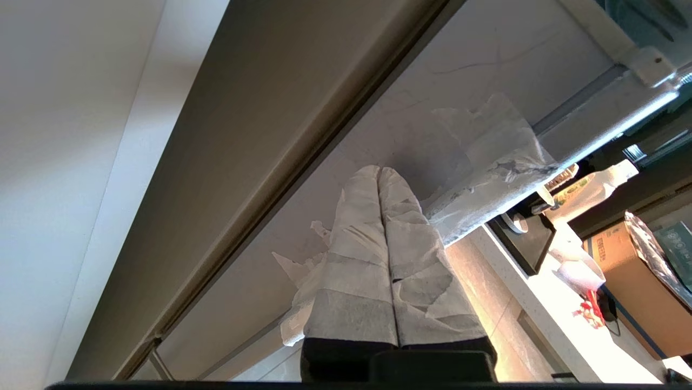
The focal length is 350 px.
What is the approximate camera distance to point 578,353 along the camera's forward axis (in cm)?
69.2

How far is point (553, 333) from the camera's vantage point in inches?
28.38
